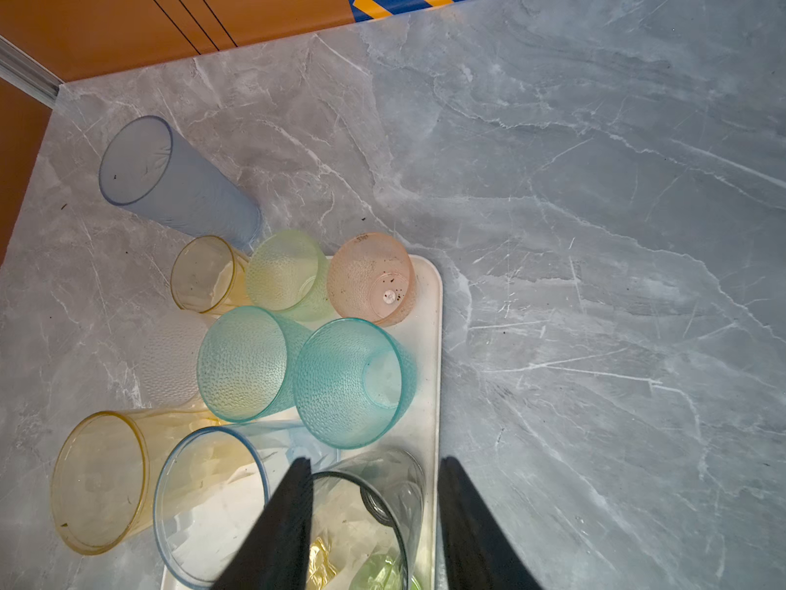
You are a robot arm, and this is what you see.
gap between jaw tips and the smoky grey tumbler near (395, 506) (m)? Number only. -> 0.11
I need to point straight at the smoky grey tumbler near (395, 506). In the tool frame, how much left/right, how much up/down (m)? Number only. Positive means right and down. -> 0.01, 0.10
